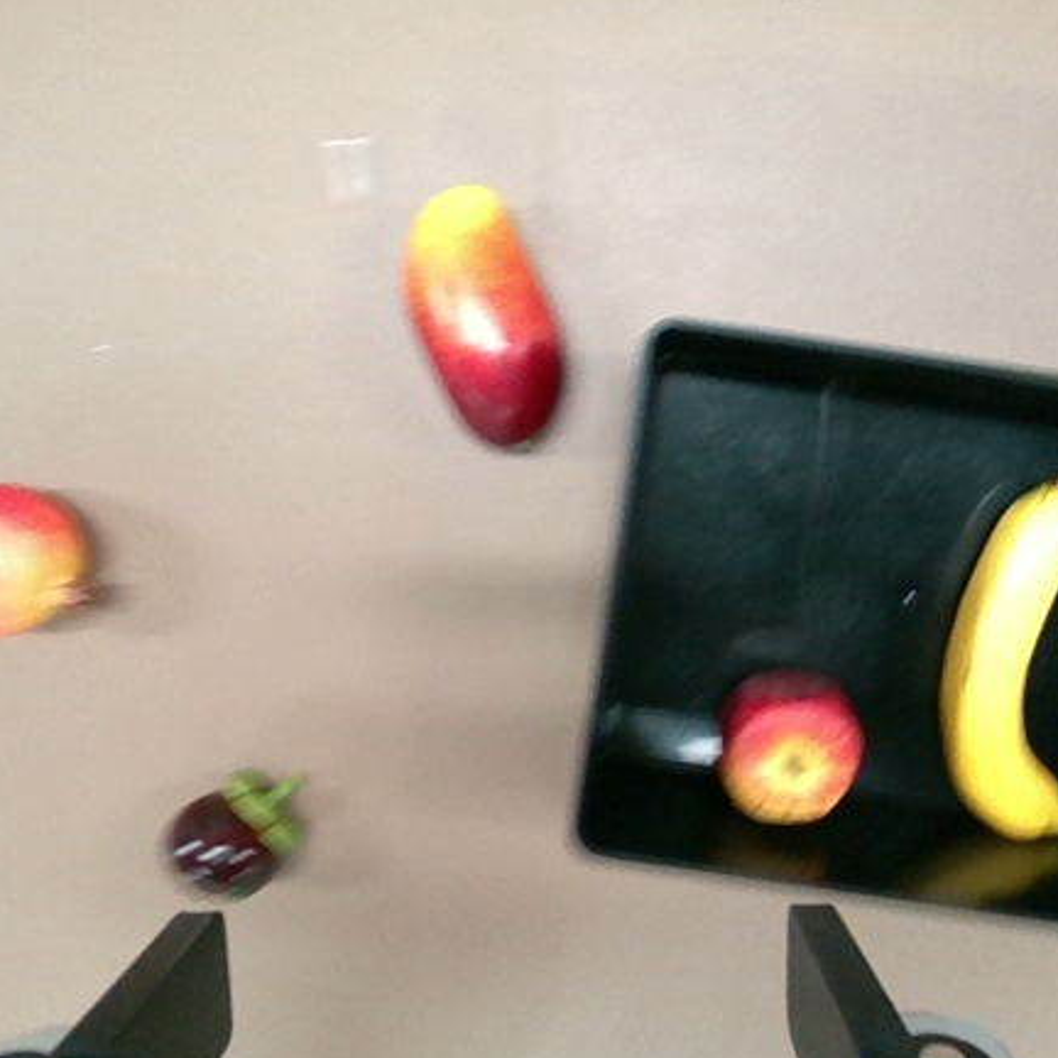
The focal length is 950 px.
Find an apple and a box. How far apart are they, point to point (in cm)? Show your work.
Apple: at (794, 748), depth ≈ 45.6 cm
Box: at (860, 540), depth ≈ 49.7 cm
Offset in the image plane ≈ 11.1 cm
Depth offset = 49.7 − 45.6 = 4.1 cm
Straight-line distance = √(offset in the image plane² + depth offset²) = √(11.1² + 4.1²) = 11.8 cm
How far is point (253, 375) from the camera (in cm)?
49.3
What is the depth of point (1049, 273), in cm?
46.4
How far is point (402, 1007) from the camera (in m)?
0.571
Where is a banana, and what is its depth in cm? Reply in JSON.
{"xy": [1007, 660], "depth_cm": 47.1}
